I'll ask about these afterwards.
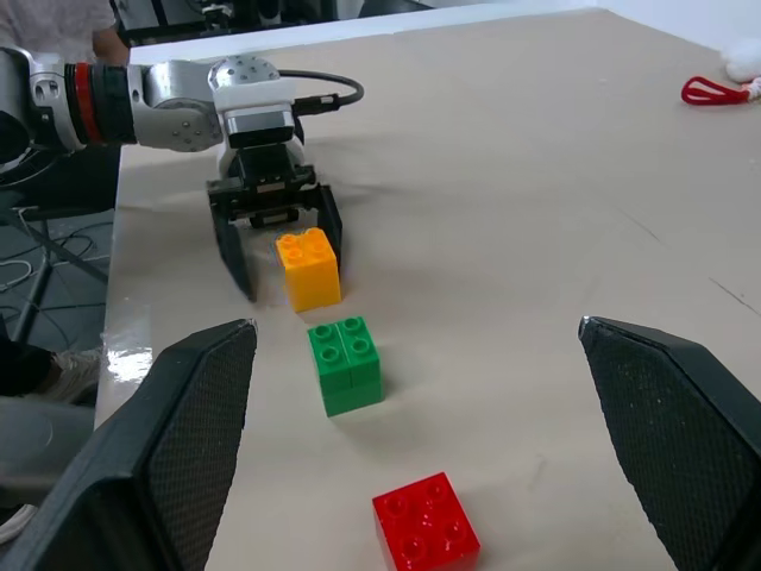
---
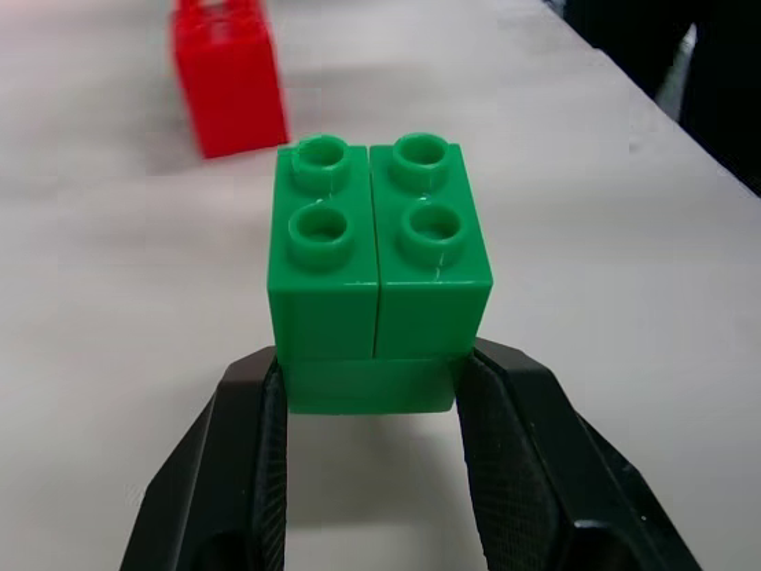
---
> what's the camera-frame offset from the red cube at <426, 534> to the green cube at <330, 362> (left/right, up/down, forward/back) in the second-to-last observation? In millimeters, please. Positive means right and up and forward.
-39, +53, +56
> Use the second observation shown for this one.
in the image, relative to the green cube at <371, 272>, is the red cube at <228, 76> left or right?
left
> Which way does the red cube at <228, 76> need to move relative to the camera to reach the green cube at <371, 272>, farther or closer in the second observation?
closer
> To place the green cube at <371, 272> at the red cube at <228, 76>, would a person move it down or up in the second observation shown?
up
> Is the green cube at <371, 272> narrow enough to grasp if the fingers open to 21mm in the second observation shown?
nope
